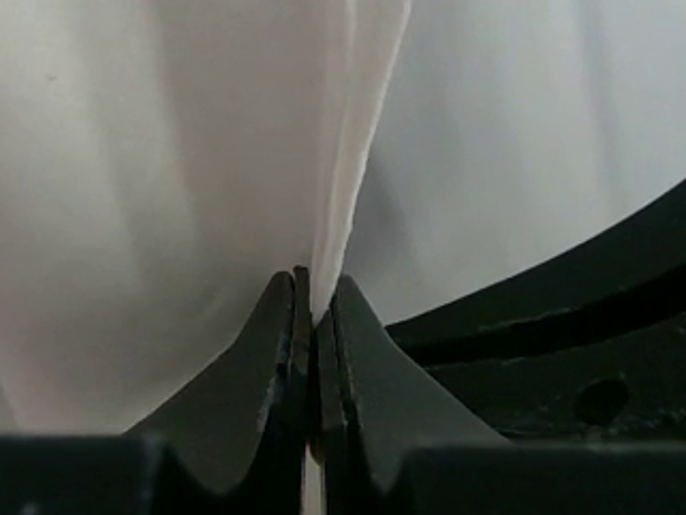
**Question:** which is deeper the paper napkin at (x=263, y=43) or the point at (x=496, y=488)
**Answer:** paper napkin at (x=263, y=43)

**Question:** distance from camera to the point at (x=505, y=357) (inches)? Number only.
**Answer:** 6.4

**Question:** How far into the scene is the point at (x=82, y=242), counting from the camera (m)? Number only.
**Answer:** 0.152

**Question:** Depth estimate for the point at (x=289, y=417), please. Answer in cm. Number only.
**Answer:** 9.3

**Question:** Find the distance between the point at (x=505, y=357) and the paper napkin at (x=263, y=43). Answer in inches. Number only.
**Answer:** 3.0

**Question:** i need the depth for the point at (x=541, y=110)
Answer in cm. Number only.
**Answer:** 25.0

